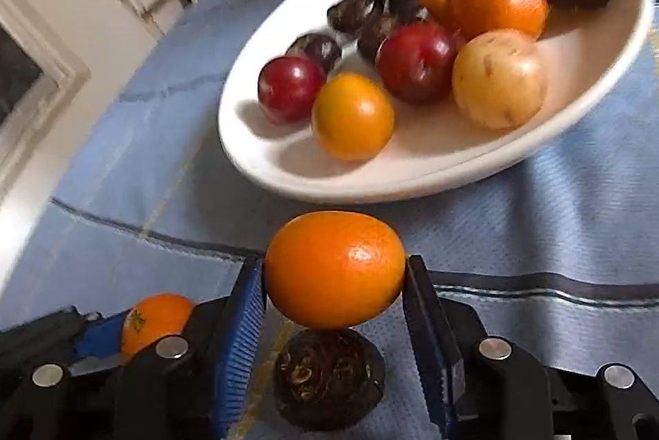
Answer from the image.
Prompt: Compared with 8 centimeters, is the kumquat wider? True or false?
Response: false

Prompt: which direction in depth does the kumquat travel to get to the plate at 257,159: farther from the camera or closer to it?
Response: farther

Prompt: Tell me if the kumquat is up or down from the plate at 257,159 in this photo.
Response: down

